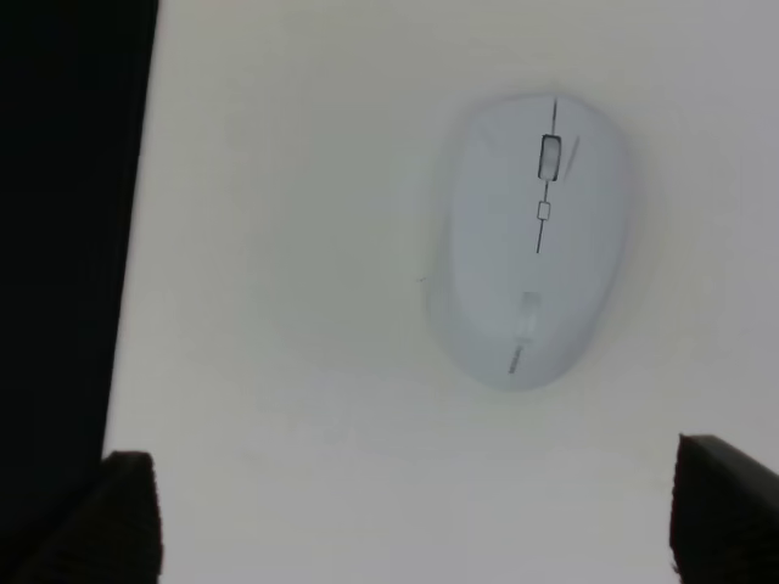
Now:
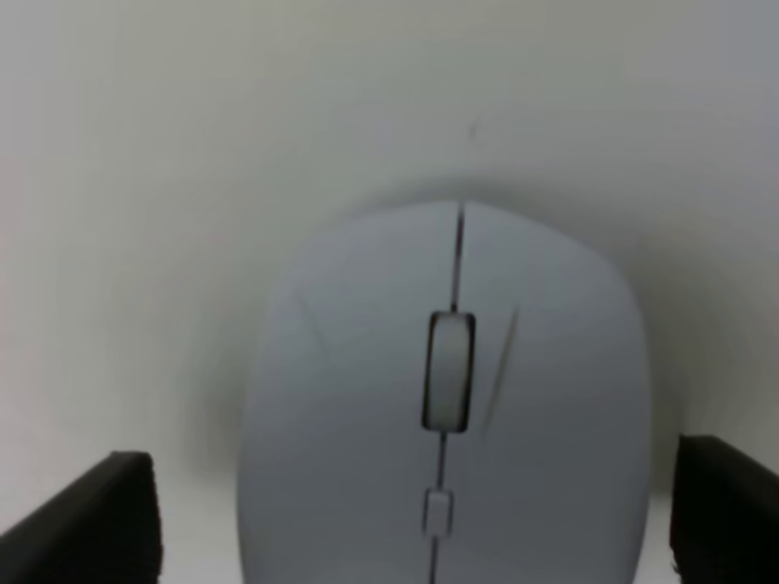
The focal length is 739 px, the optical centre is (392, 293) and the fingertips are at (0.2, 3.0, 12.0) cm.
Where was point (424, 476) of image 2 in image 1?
[538, 196]
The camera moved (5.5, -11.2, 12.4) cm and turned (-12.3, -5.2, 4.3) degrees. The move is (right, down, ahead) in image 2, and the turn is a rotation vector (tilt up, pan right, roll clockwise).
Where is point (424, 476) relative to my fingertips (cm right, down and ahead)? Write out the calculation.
In image 1: (538, 196)
Lens distortion: small
Without the rotation = (538, 196) rotated by (12.3, 5.2, -4.3) degrees = (605, 8)
Shift in y = 8 - 476 = -468 px
Pixels from centre = 8 - 293 = -285 px
Depth = (focal length · move down - pixels from centre · move ahead) / shift = (739 · (-11.2) - (-285) · 12.4) / (-468) = (-8276.8 - (-3534)) / (-468) = -4742.8 / (-468) = 10.1 cm
Right of the camera = (x - centre x) · depth / focal length = (424 - 392) · 10.1 / 739 = 0.4 cm
Down from the camera = (y - centre y) · depth / focal length = (476 - 293) · 10.1 / 739 = 2.5 cm
Offset = (right, down, depth) - fingertips = (0.4, 2.5, 10.1) - (0.2, 3.0, 12.0) = (0.2, -0.5, -1.9) cm
Between the fingers? maybe
